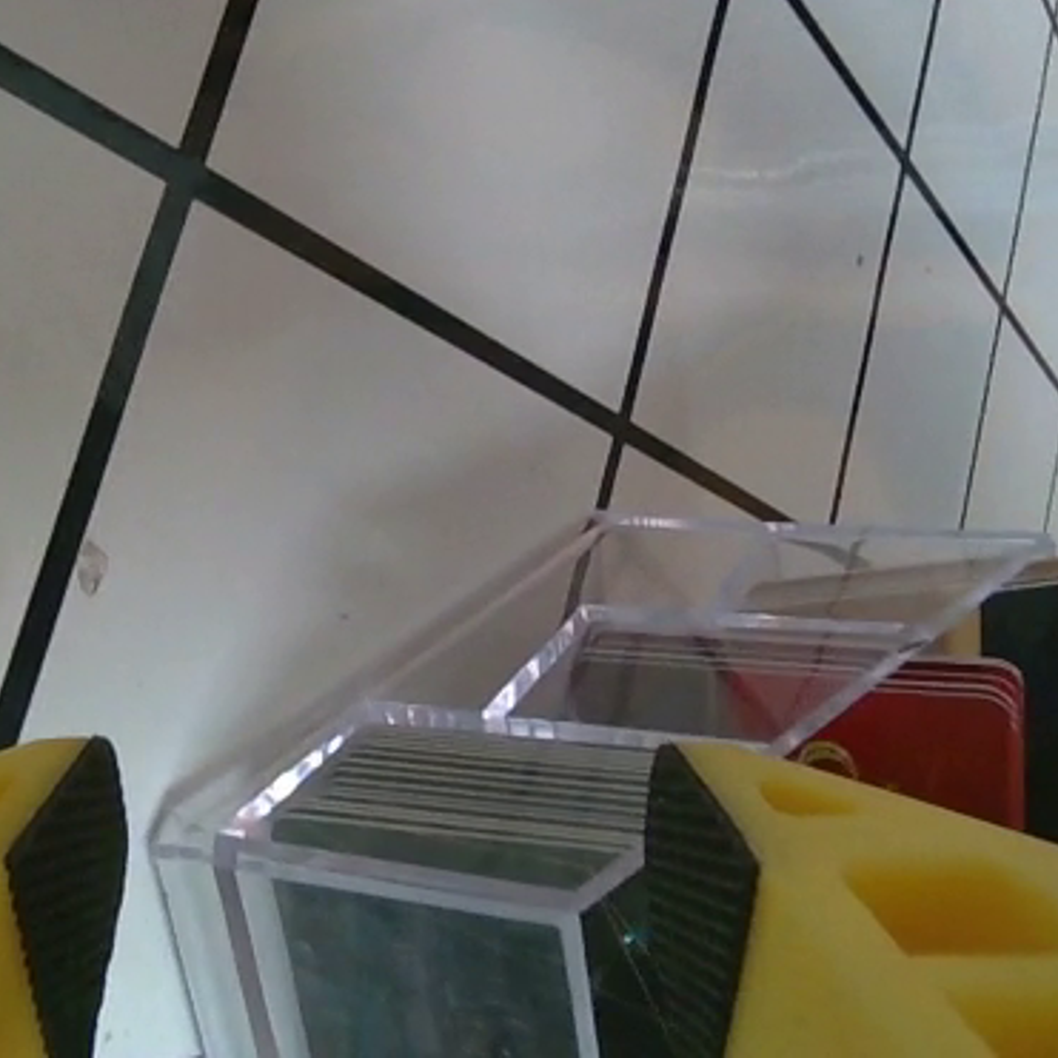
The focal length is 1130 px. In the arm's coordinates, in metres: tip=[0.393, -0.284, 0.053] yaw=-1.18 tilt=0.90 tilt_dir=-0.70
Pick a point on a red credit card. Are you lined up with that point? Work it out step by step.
Red credit card: at (933, 737)
Spot straight below the gripper: (92, 672)
Offset right in the image ≈ 0.080 m
Offset up in the image ≈ -0.014 m
Image right, in the arm's axes = (cos(yaw), sin(yaw)) = (cos(-1.18), sin(-1.18)) = (0.381, -0.925)
Image up, in the arm's axes = (-sin(yaw), cos(yaw)) = (0.925, 0.381)
Move = offset right × image right + offset up × image up = 0.080 × (0.381, -0.925) + (-0.014) × (0.925, 0.381) = (0.018, -0.079) m
New position = tip + move = (0.393, -0.284) + (0.018, -0.079) = (0.411, -0.363) m
Distance to move = √(0.018² + (-0.079)²) = 0.081 m
Lined up (within 0.02 m)? 0.081 ≥ 0.02, so no
